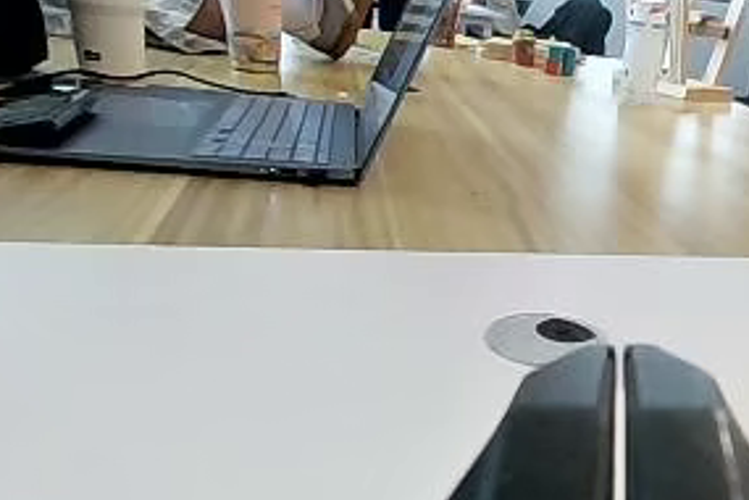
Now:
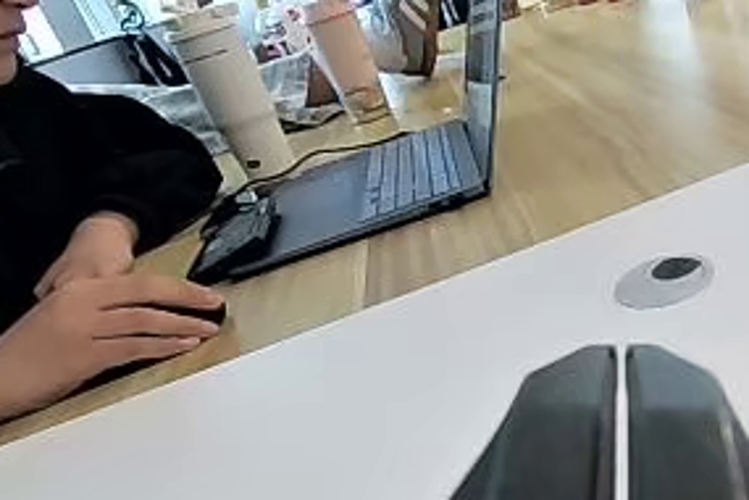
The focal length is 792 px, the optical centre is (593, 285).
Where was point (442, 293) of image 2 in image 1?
[256, 262]
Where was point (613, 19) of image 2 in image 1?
[545, 87]
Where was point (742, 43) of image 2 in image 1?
[664, 154]
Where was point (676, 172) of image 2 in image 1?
[570, 237]
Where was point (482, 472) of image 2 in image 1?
on the gripper
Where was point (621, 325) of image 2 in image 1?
[464, 373]
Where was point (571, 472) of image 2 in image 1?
on the gripper
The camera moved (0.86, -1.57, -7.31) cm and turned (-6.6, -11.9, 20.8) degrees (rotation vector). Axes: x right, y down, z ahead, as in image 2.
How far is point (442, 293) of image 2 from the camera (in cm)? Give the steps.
In image 1: (256, 262)
Lens distortion: small
With the camera's turn undone = (256, 262) rotated by (6.6, 11.9, -20.8) degrees = (430, 262)
Disparity in y = 262 - 293 = -31 px
Pixels from centre = 262 - 285 = -23 px
Depth = (focal length * move down - pixels from centre * move ahead) / disparity = (792 * (-1.57) - (-23) * (-7.31)) / (-31) = (-1243.44 - 168.13) / (-31) = -1411.57 / (-31) = 45.5 cm
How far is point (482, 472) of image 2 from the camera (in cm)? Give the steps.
In image 1: it moves with the camera, so can't triangulate
Depth ≈ 7.0 cm
